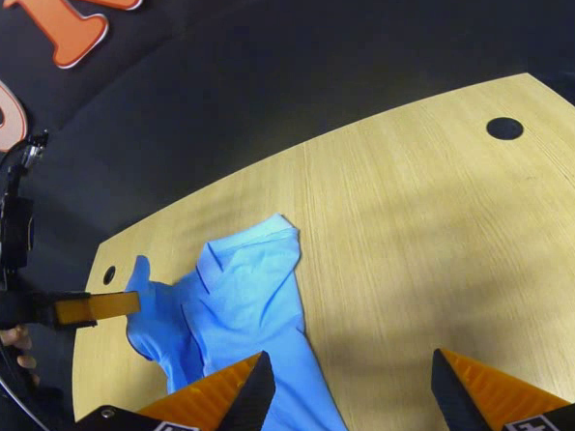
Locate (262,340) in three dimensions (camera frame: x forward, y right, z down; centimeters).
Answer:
(33.1, -3.4, 16.2)

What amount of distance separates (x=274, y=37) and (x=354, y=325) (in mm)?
409

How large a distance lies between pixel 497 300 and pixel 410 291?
0.295 feet

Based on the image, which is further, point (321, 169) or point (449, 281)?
point (321, 169)

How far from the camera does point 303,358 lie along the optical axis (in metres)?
0.290

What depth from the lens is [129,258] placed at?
64.0 cm

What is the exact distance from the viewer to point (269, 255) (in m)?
0.398

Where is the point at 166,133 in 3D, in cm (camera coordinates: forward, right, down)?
(49.2, -21.3, -15.8)

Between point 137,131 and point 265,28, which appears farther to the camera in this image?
point 137,131

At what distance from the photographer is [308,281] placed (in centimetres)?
36.2

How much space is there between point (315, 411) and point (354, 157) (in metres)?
0.401

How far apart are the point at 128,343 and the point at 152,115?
45.0 centimetres

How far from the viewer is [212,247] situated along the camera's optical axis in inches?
19.31

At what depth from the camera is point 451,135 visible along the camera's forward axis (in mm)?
396

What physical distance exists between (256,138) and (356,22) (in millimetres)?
279

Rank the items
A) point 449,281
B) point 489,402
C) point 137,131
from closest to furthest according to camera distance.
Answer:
point 489,402, point 449,281, point 137,131

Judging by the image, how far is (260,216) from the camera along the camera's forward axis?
49.1 centimetres

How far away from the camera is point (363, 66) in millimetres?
393

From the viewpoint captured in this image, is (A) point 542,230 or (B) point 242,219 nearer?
(A) point 542,230

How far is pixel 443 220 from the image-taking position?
31.9 cm

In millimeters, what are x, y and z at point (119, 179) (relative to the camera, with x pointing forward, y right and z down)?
(576, -355, -87)

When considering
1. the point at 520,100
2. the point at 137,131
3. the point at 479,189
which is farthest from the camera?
the point at 137,131

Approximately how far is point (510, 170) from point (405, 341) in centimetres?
26.8
